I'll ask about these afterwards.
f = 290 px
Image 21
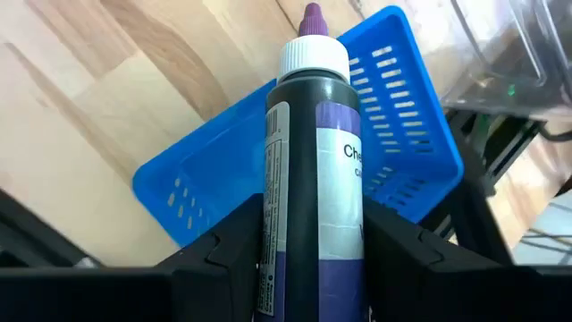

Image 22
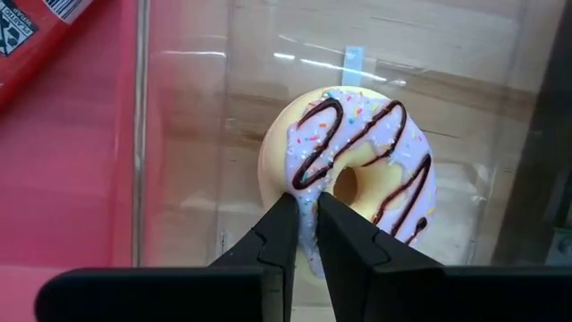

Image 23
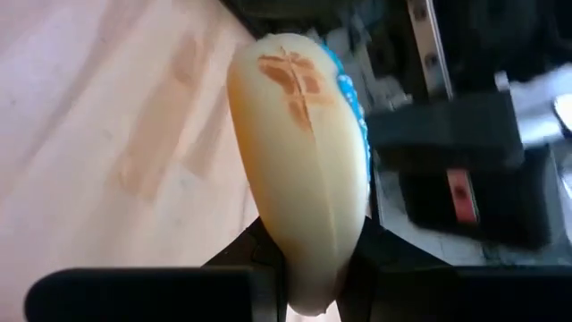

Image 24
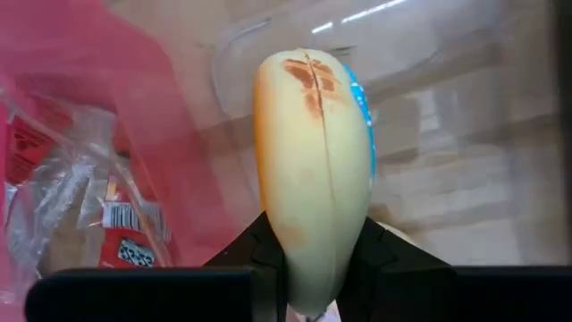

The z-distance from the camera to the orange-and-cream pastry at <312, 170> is 7 centimetres.
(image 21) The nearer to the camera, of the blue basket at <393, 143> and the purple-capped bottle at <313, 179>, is the purple-capped bottle.
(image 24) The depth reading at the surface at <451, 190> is 17 centimetres.
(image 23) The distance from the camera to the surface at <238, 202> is 32 centimetres.
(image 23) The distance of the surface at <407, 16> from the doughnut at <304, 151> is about 10 centimetres.
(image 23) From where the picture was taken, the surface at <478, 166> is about 10 centimetres away.
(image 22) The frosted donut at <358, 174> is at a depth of 12 centimetres.
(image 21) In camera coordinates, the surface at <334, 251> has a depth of 8 centimetres.
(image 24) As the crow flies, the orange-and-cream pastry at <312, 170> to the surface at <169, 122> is 14 centimetres.
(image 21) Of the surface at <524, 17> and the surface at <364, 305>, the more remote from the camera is the surface at <524, 17>.
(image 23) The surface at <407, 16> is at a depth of 13 centimetres.
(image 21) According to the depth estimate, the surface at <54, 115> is 15 centimetres from the camera.
